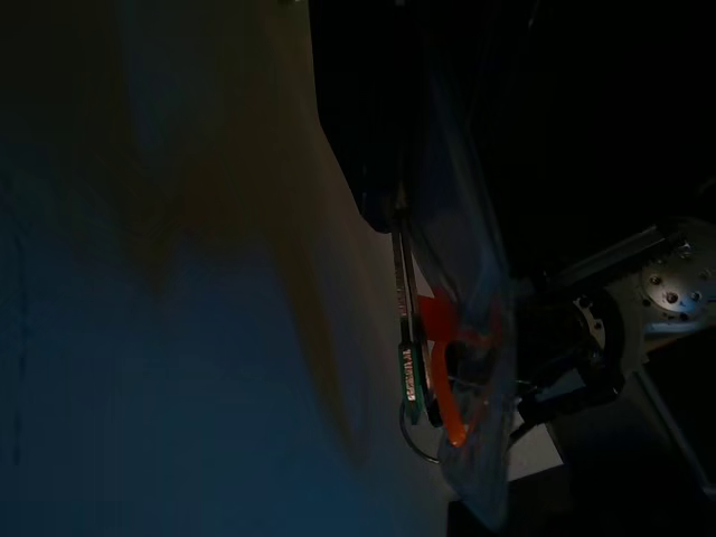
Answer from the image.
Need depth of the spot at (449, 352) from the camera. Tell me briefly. Along the camera's viewing axis, the spot at (449, 352) is 8.8 cm out.
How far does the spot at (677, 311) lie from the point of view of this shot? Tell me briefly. The z-distance from the camera to the spot at (677, 311) is 21.2 cm.
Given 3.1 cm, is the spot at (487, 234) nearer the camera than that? no
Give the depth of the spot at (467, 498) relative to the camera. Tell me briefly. The range from the camera to the spot at (467, 498) is 9.4 cm.
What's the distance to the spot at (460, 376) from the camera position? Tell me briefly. The spot at (460, 376) appears at a camera distance of 8.5 cm.
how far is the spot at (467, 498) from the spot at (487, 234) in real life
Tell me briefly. The 3D distance between the spot at (487, 234) and the spot at (467, 498) comes to 6.2 cm.
